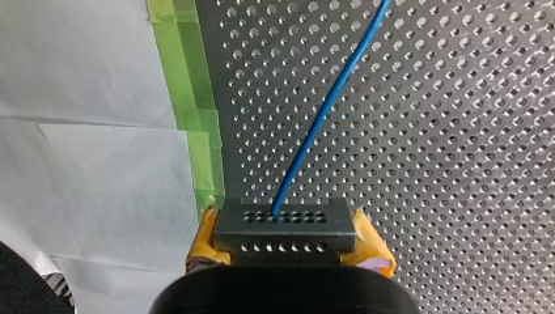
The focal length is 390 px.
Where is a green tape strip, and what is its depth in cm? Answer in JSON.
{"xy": [190, 98], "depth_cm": 43.9}
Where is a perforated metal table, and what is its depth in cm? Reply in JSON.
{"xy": [458, 131], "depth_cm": 41.2}
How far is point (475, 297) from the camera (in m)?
0.518
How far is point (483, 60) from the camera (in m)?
0.380
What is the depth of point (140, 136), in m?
0.476
